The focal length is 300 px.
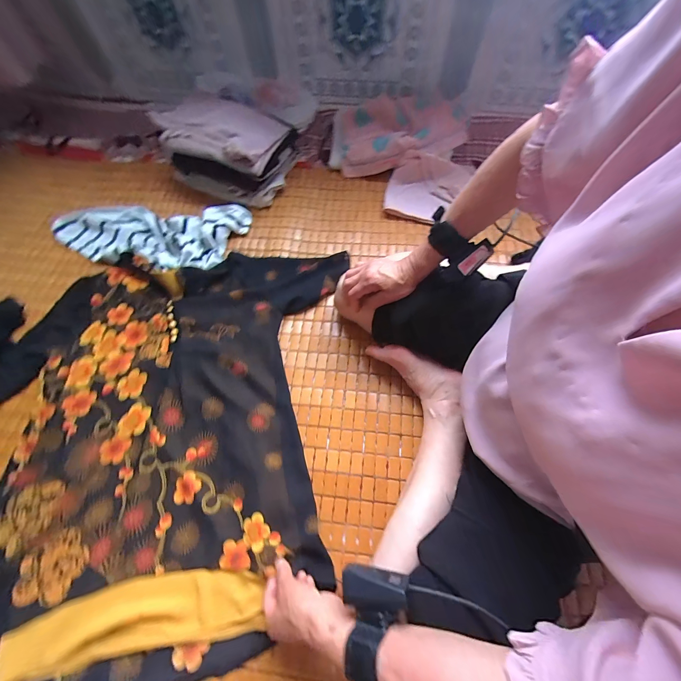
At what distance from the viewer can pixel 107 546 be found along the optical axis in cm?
45.7

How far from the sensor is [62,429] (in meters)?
0.539

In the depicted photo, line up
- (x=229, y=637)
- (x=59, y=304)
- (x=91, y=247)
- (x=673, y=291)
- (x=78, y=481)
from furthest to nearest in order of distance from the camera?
(x=91, y=247) → (x=59, y=304) → (x=78, y=481) → (x=229, y=637) → (x=673, y=291)

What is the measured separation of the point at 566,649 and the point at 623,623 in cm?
4.3

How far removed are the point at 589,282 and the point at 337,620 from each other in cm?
39.1

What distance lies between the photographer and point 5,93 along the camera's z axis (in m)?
0.888

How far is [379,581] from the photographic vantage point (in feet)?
1.013

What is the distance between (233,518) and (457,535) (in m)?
0.326

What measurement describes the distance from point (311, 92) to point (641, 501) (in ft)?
3.543

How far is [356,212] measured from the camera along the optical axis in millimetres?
752

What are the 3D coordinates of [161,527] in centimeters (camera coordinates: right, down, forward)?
(-27.6, 28.8, 46.6)

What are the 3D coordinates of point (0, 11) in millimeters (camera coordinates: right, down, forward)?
(-861, -833, 765)

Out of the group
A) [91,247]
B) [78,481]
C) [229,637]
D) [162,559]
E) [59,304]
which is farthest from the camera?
[91,247]

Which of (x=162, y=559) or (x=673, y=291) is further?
(x=162, y=559)

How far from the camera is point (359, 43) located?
0.745 m

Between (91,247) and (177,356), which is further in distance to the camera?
(91,247)

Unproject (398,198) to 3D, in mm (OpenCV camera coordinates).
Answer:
(141, -343, 731)

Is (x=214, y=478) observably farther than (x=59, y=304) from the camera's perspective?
No

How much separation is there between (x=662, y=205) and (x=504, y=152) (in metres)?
0.248

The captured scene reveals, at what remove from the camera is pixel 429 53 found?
29.74 inches

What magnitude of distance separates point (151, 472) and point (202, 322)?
27.9cm

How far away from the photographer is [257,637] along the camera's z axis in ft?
1.333

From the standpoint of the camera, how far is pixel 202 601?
0.421 metres
